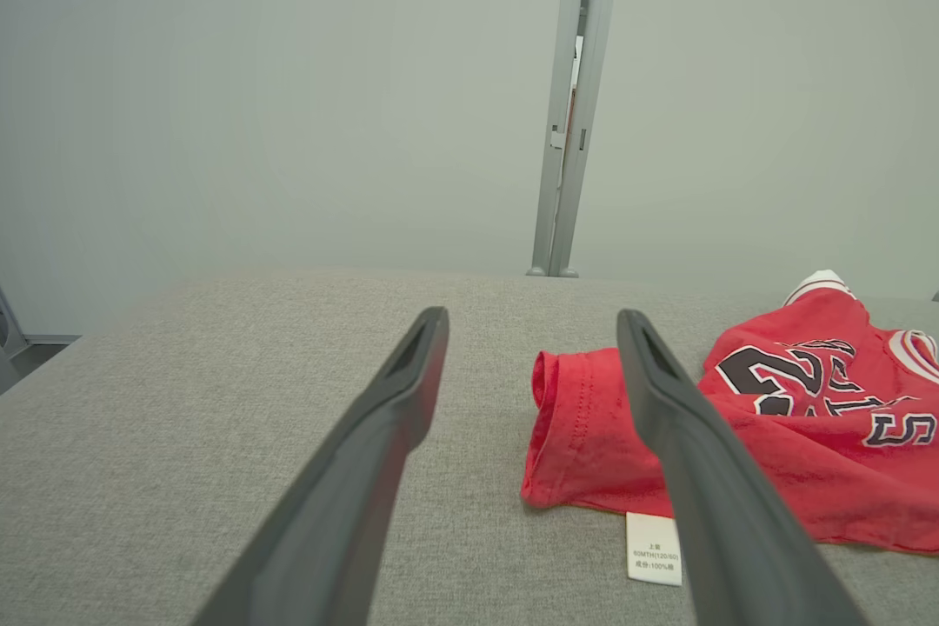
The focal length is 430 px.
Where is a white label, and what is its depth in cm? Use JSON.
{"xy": [652, 531], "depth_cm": 21.5}
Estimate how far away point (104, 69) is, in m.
0.586
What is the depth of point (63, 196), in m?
0.652
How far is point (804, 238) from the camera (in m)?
0.862
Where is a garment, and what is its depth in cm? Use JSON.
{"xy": [915, 459], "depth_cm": 25.8}
